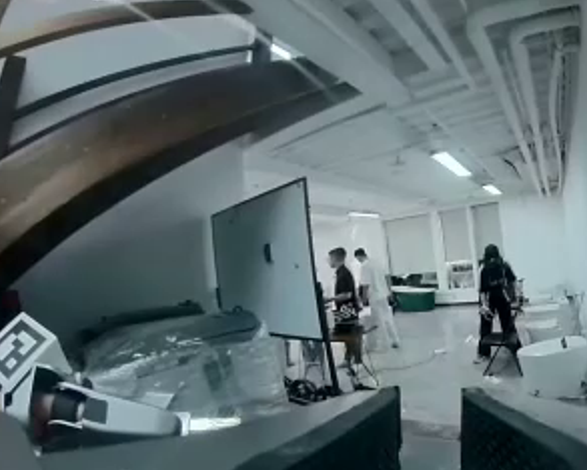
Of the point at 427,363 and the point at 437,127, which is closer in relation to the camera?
the point at 437,127

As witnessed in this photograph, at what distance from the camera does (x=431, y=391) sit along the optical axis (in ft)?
8.959

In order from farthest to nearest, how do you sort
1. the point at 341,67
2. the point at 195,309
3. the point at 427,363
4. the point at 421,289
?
the point at 421,289, the point at 427,363, the point at 195,309, the point at 341,67

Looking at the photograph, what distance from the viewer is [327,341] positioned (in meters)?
1.622

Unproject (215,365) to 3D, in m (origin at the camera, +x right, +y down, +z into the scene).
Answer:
(-0.278, 0.422, 1.027)

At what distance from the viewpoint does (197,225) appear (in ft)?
8.541

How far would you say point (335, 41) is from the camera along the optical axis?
143.8cm

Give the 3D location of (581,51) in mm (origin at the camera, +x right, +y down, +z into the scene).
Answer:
(1297, -969, 880)

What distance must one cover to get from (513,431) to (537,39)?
1785mm

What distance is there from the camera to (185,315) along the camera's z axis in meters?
1.937

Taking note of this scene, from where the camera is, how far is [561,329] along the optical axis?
8.041 ft

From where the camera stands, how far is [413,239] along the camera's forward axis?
15.194 feet

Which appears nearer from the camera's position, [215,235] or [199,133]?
[199,133]

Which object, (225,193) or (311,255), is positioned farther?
(225,193)

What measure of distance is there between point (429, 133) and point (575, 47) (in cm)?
210.8

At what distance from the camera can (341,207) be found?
466.5 centimetres

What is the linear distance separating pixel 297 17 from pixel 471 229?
4.064 meters

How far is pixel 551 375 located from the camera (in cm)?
182.6

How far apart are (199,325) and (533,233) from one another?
475.0 cm

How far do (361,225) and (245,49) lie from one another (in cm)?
306.5

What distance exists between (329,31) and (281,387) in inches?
64.50

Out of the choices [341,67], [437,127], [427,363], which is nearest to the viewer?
[341,67]

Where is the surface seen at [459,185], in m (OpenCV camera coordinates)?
(2.345, -0.762, 3.889)
